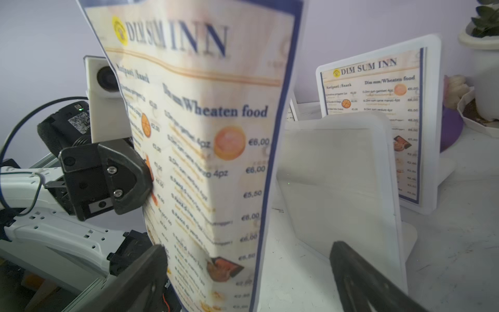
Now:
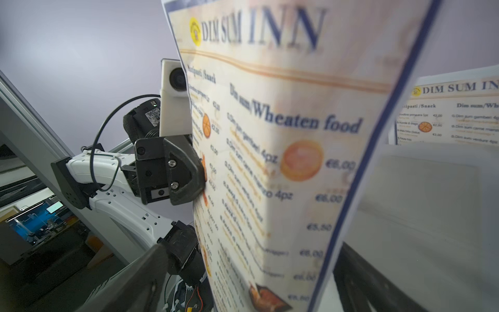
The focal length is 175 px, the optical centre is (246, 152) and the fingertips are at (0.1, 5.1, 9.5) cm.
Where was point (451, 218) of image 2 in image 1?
[357, 174]
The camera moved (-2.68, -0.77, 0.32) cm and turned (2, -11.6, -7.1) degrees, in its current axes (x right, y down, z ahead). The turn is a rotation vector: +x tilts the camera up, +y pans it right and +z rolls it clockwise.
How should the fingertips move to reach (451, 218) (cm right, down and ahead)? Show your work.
Same point in image 1: (357, 174)
Lens distortion: small
Without the rotation = (357, 174) rotated by (-2, 11.6, 7.1) degrees = (411, 203)
Parallax in x = 411 − 451 = -40 px
Pixels from centre = 411 − 246 = 165 px
Depth = (focal length × move right − pixels from centre × move ahead) ÷ parallax = (175 × (-2.68) − 165 × 0.32) ÷ (-40) = (-469 − 52.8) ÷ (-40) = -521.8 ÷ (-40) = 13.0 cm
Right of the camera ≈ 15.3 cm
Down from the camera ≈ 4.7 cm
Offset = (right, down, depth) − fingertips = (15.3, 4.7, 13.0) − (0.1, 5.1, 9.5) = (15.2, -0.4, 3.5) cm
Between the fingers? no
